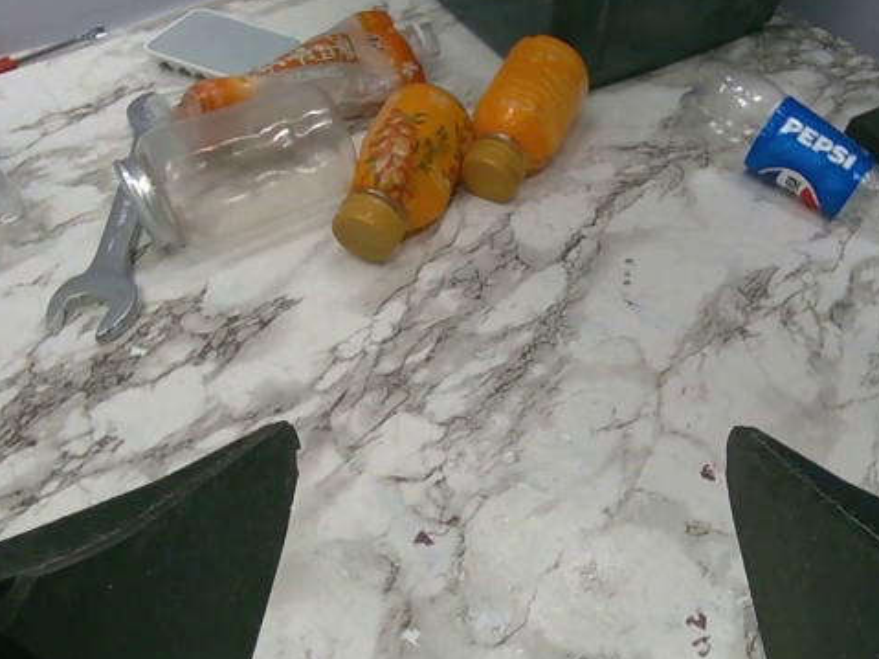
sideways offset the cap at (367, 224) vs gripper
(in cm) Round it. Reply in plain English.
In the left-right direction, the cap at (367, 224) is displaced from the claw by 10 cm to the left.

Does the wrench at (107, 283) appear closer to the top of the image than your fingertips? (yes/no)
Yes.

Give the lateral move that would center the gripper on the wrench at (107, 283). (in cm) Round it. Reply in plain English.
Compared with the fingertips, the wrench at (107, 283) sits off to the side by 25 cm to the left.

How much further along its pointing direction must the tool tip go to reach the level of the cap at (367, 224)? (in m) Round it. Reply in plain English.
Measured along the approach axis, the fingertips are short of the cap at (367, 224) by 0.25 m.

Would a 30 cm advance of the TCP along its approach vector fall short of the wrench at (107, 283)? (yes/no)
No

